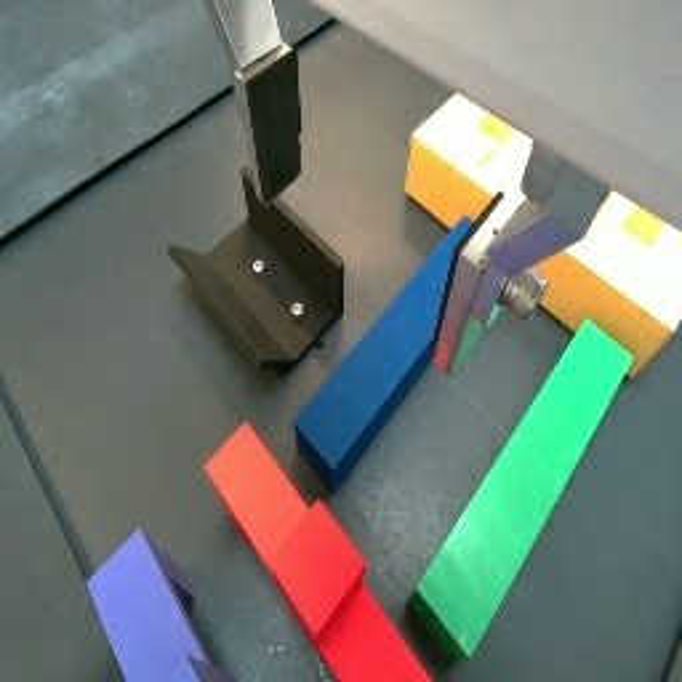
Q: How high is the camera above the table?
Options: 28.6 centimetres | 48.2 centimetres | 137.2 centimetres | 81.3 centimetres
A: 28.6 centimetres
